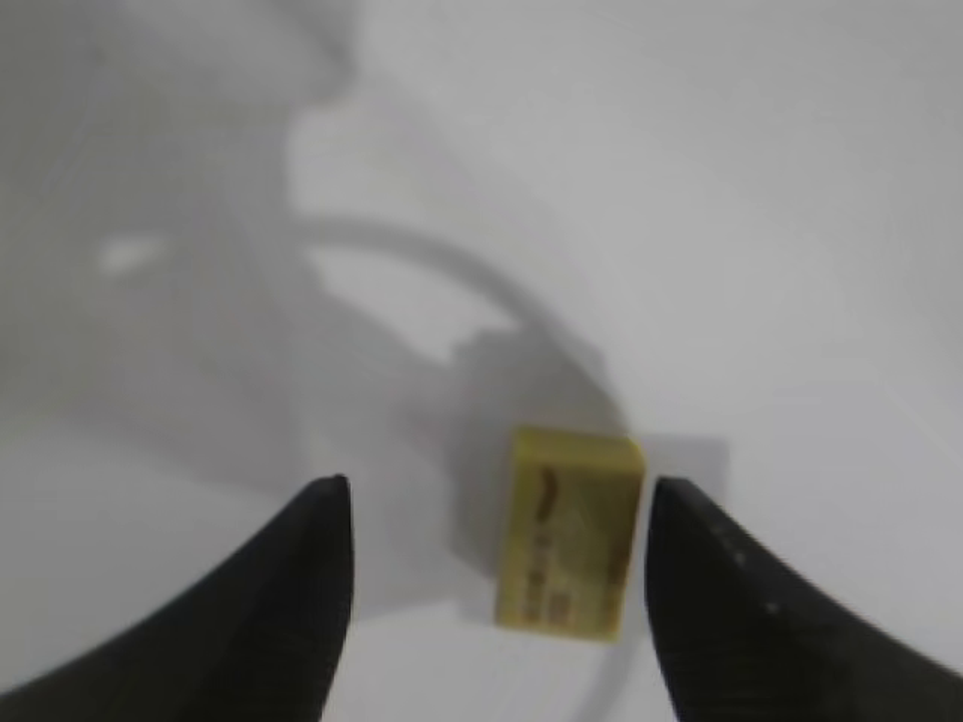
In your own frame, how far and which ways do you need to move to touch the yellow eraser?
Right 0.013 meters, up 0.008 meters, back 0.000 meters
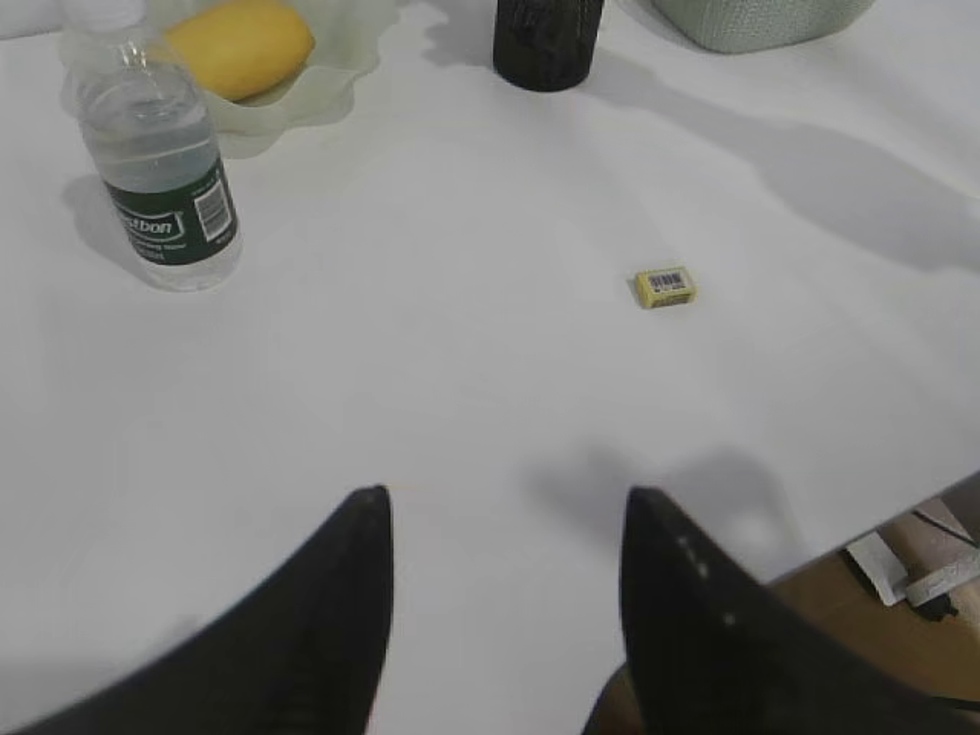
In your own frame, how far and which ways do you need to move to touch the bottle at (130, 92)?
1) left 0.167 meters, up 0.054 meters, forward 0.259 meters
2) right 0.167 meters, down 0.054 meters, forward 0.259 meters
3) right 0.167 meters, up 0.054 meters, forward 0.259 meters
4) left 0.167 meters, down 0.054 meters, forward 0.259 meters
1) left 0.167 meters, up 0.054 meters, forward 0.259 meters
